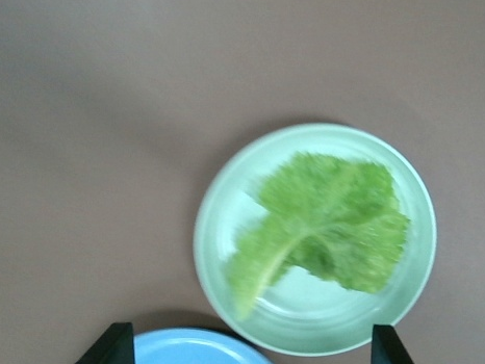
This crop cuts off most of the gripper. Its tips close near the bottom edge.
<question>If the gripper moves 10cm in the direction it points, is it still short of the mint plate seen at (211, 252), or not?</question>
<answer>Yes.</answer>
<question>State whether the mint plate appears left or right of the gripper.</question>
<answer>Left.</answer>
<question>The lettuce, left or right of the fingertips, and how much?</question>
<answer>Right by 5.1cm.</answer>
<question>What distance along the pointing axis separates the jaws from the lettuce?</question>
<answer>17.3cm.</answer>
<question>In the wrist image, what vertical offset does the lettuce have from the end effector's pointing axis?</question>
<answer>Up by 1.9cm.</answer>
